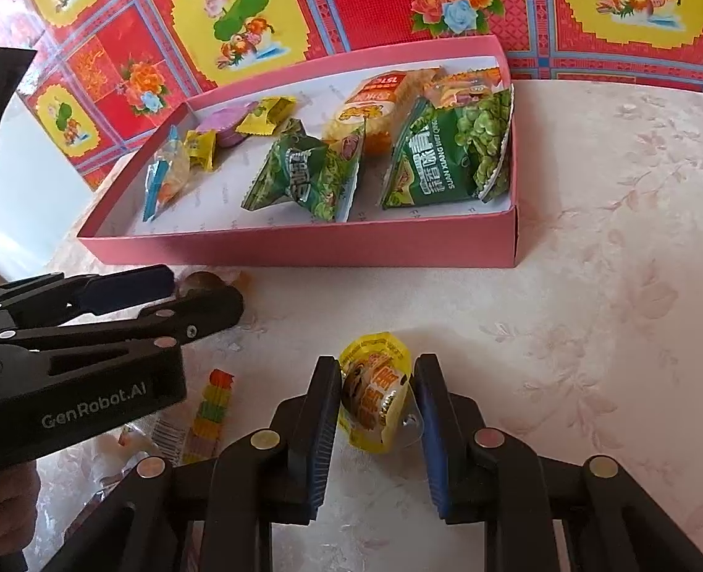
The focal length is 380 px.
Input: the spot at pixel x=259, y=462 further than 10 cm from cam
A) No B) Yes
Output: A
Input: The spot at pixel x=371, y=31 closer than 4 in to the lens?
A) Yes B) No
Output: B
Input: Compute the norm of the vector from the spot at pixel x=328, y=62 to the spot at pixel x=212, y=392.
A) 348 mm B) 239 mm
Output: B
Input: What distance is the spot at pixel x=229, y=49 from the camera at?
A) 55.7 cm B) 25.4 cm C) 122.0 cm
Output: B
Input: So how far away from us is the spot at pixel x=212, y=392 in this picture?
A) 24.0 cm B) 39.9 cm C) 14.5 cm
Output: C
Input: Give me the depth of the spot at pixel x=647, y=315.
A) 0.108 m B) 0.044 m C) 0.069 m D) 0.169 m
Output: A
